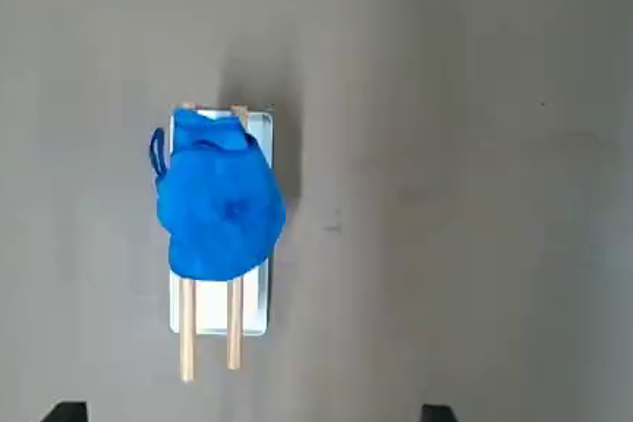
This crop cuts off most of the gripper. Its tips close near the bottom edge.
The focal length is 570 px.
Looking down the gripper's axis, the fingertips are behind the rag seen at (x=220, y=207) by 305 mm.
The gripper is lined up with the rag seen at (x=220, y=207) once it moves 51 mm left and 30 mm up.
